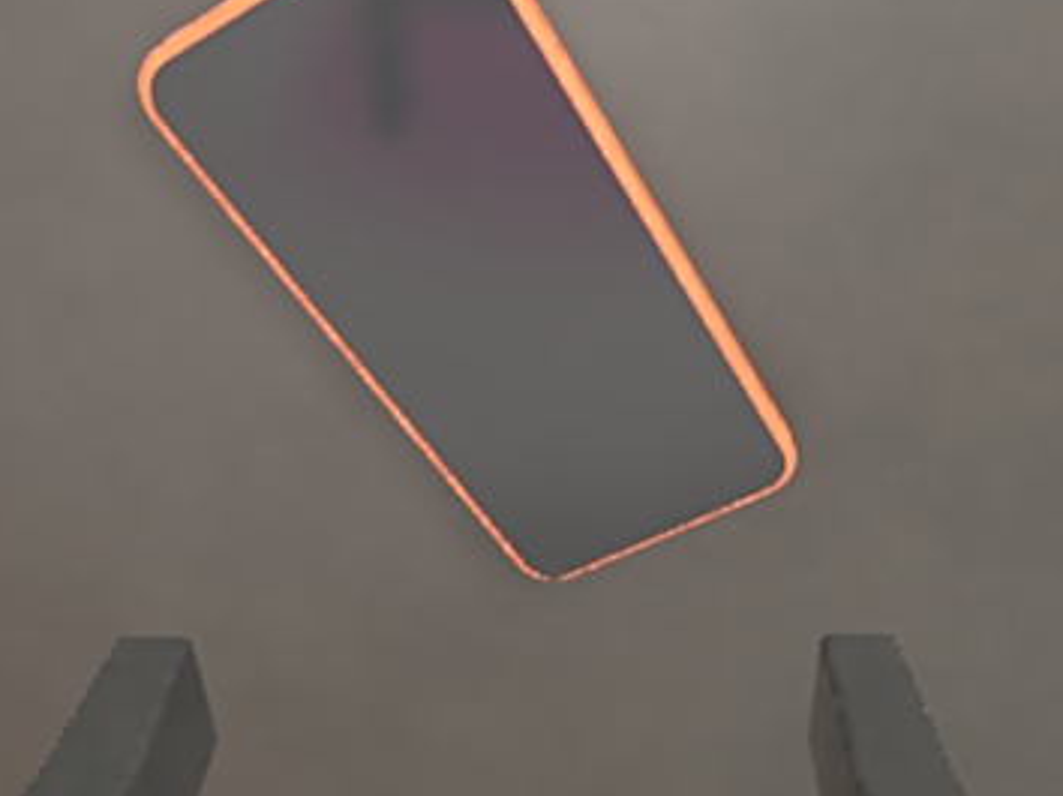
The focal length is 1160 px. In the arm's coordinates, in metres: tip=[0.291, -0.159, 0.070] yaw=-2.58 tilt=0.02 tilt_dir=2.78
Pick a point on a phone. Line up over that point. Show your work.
Phone: pixel (472, 232)
Spot straight below the gripper: (533, 290)
Offset right in the image ≈ -0.011 m
Offset up in the image ≈ 0.013 m
Image right, in the arm's axes = (cos(yaw), sin(yaw)) = (cos(-2.58), sin(-2.58)) = (-0.846, -0.533)
Image up, in the arm's axes = (-sin(yaw), cos(yaw)) = (0.533, -0.846)
Move = offset right × image right + offset up × image up = -0.011 × (-0.846, -0.533) + 0.013 × (0.533, -0.846) = (0.016, -0.005) m
Target = tip + move = (0.291, -0.159) + (0.016, -0.005) = (0.307, -0.164) m
Length of the move = √(0.016² + (-0.005)²) = 0.017 m
Already lined up (within 0.02 m)? 0.017 < 0.02, so yes
